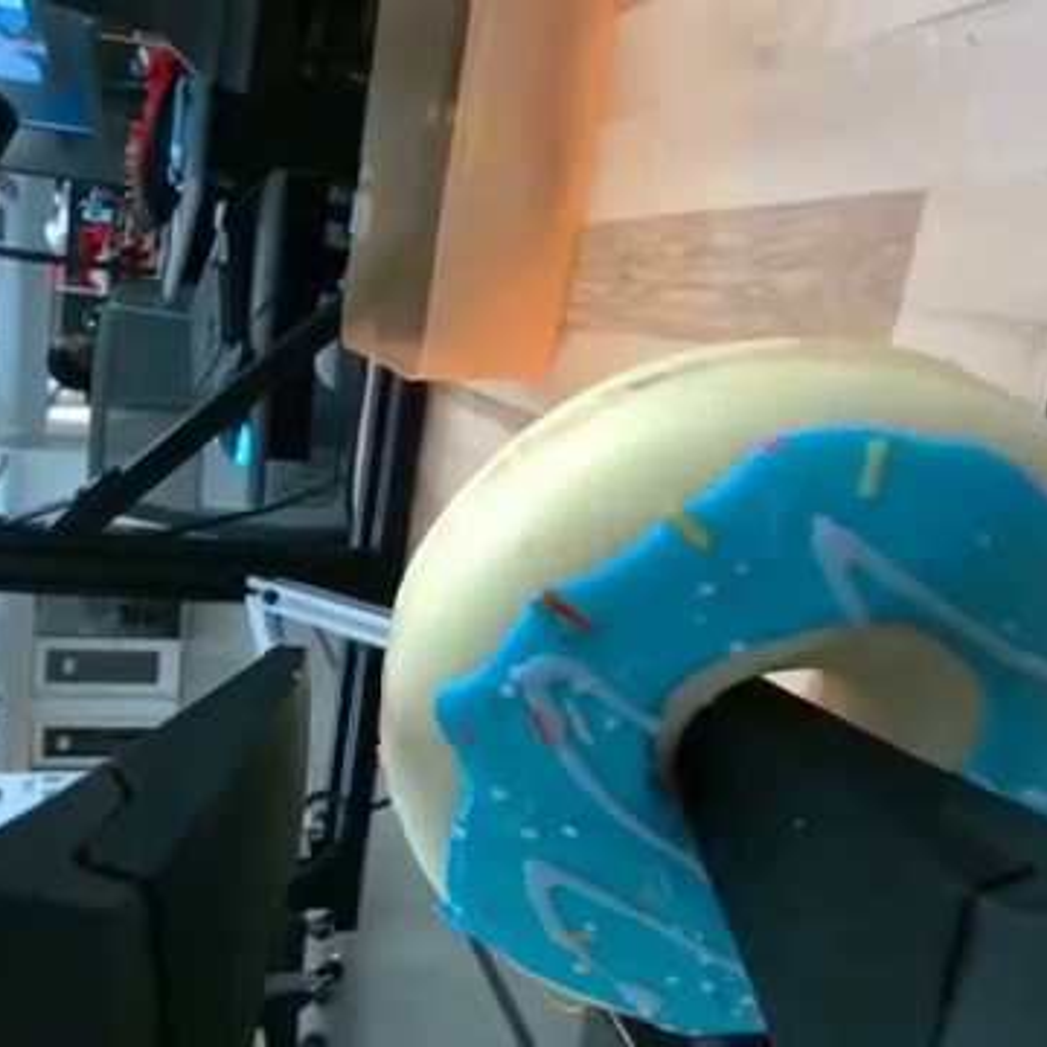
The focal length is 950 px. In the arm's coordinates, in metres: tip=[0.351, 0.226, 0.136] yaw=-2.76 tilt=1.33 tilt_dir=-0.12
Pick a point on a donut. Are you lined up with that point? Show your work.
Donut: at (798, 699)
Going straight down, the gripper lands: right of the image
Gap right in the image ≈ 0.027 m (measured in the arm's xy plane; from this camera angle, the point appears left of the landing spot)
Gap up in the image ≈ -0.001 m
Image right, in the arm's axes = (cos(yaw), sin(yaw)) = (cos(-2.76), sin(-2.76)) = (-0.928, -0.372)
Image up, in the arm's axes = (-sin(yaw), cos(yaw)) = (0.372, -0.928)
Move = gap right * image right + gap up * image up = 0.027 * (-0.928, -0.372) + (-0.001) * (0.372, -0.928) = (-0.025, -0.009) m
Target = tip + move = (0.351, 0.226) + (-0.025, -0.009) = (0.326, 0.217) m
Distance to move = sqrt((-0.025)^2 + (-0.009)^2) = 0.027 m
Lined up (within 0.02 m)? 0.027 >= 0.02, so no
